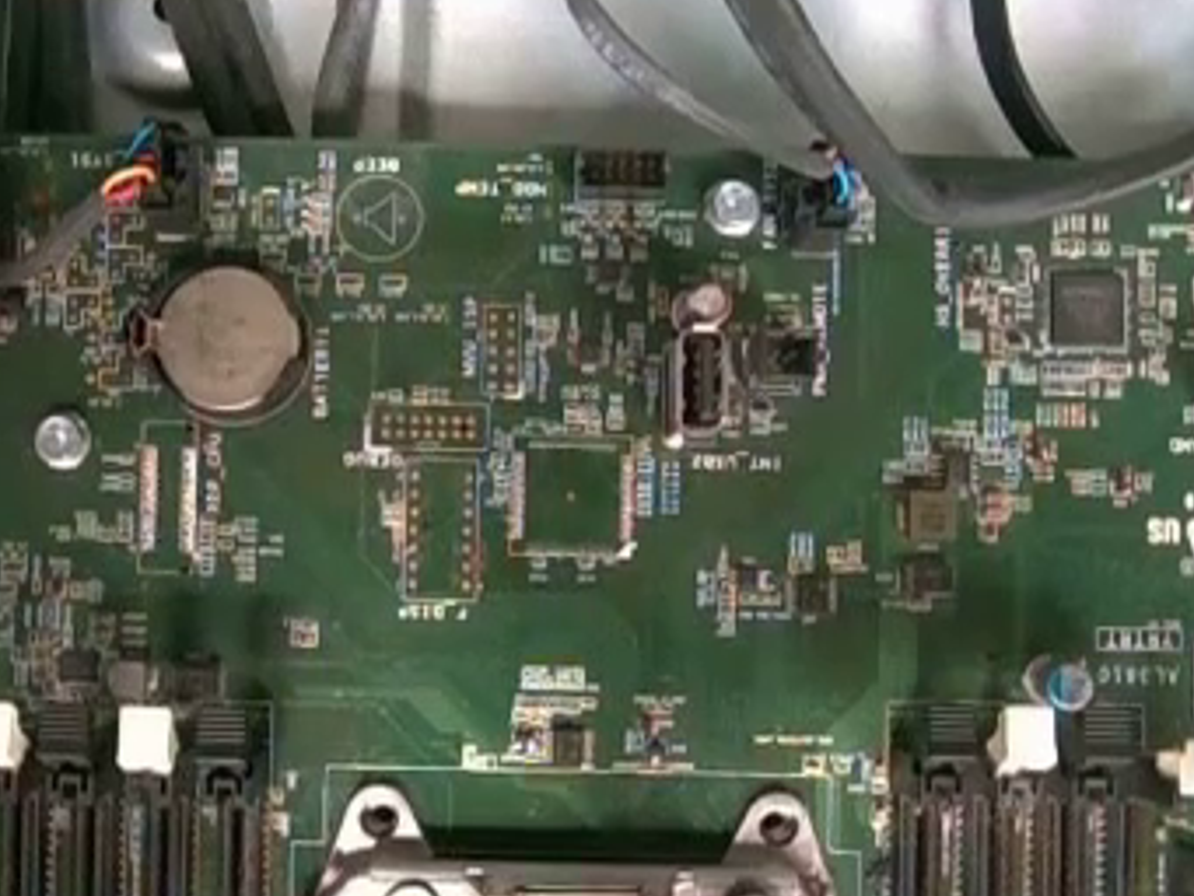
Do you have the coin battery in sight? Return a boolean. True
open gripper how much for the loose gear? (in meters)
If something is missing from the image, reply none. none
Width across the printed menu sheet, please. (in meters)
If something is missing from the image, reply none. none
